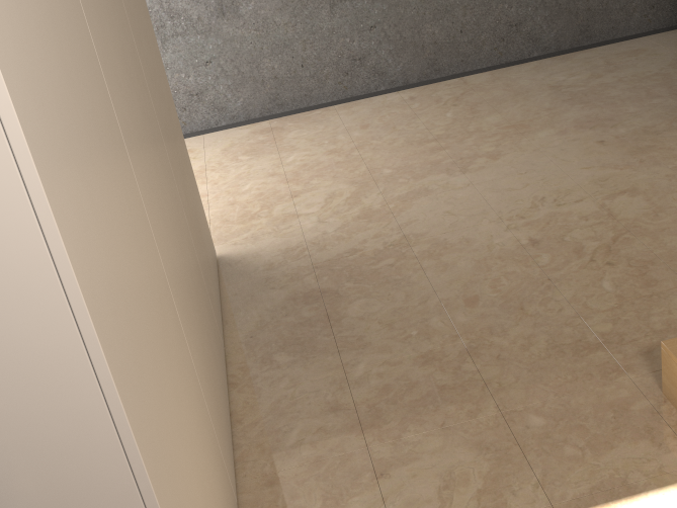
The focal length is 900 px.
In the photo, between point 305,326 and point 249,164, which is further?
point 249,164

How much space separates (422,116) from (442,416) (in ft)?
8.74

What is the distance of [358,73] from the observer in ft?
18.0

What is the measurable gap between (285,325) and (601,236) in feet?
4.10

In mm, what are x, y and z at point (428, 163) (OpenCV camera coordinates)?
(440, -442, 4358)

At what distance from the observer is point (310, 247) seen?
3.78 meters

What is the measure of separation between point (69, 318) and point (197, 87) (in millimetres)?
4280

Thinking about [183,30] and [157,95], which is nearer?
[157,95]

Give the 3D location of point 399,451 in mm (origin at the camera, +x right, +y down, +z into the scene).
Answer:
(171, 556, 2522)

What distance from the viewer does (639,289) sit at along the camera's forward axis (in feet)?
9.90

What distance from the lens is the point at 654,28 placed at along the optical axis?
565 cm

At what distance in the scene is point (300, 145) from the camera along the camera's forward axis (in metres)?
4.92

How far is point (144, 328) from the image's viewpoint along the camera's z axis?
65.4 inches

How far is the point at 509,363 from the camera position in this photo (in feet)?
9.15

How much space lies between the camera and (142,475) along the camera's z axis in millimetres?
1385

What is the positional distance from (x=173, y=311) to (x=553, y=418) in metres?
1.12

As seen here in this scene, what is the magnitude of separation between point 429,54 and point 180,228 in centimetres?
320

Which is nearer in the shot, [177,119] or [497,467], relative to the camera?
[497,467]

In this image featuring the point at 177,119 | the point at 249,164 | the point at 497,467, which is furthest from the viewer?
the point at 249,164

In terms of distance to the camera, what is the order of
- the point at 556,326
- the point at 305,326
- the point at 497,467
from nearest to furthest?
the point at 497,467
the point at 556,326
the point at 305,326

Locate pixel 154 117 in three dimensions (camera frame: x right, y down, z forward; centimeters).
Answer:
(-55, -41, 270)

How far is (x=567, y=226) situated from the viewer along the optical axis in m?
3.52

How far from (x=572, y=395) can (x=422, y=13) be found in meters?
3.36
